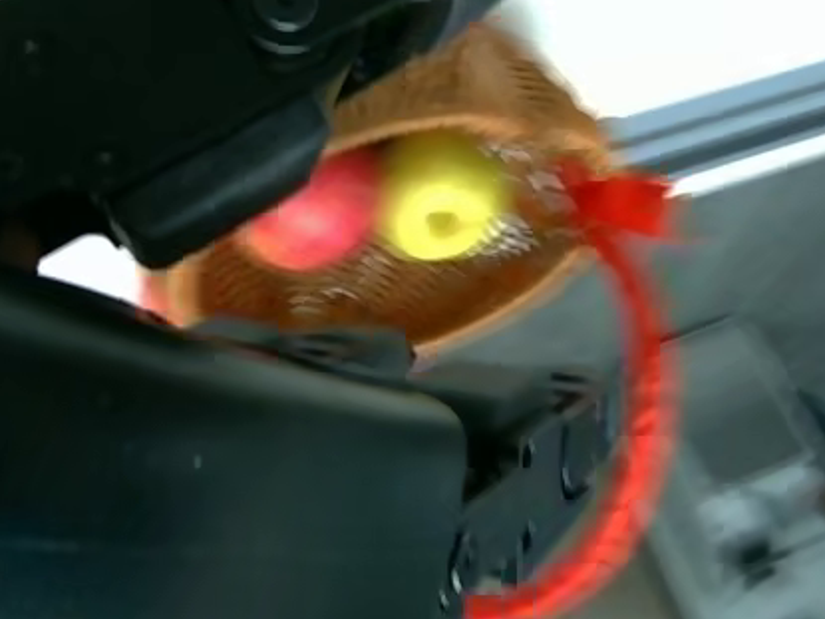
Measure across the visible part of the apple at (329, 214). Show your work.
Actual size ~ 6.3 cm
Endpoints: (270, 264), (379, 174)
Size in the image = sqrt((379 - 270)**2 + (264 - 174)**2) = 141 px
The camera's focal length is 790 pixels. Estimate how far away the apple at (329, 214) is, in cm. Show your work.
Depth = focal length * actual size / size in the image = 790 * 6.3 / 141 = 35.3 cm
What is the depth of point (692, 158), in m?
0.518
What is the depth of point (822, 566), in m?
2.410
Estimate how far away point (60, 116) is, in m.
0.069
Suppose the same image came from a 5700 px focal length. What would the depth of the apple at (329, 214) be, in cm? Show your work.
Depth = focal length * actual size / size in the image = 5700 * 6.3 / 141 = 254.7 cm
